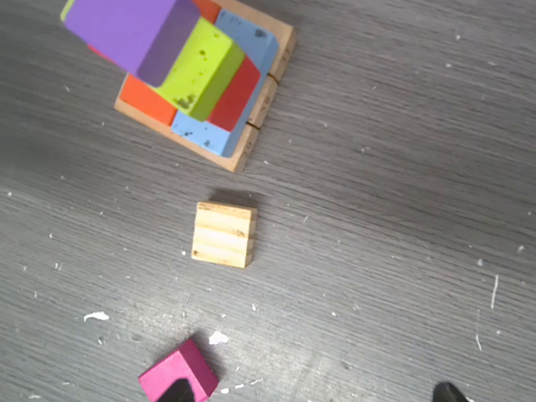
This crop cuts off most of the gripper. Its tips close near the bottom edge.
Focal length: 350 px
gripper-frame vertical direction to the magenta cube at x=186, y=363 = down
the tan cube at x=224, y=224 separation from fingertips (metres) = 0.109
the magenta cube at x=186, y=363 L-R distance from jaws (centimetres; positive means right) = -6.7
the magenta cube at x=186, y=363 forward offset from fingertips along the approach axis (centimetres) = 7.0
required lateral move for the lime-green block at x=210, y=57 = left
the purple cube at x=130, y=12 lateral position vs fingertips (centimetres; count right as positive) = -5.5
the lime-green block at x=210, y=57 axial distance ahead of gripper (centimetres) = 7.0
